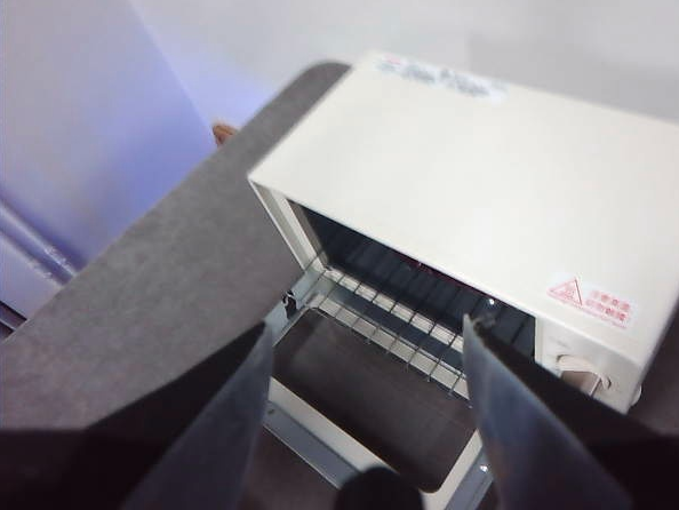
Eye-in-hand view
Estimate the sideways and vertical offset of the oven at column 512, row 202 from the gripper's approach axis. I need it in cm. right 10.4 centimetres, down 4.4 centimetres
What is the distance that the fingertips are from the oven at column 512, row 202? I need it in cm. around 27.3 centimetres
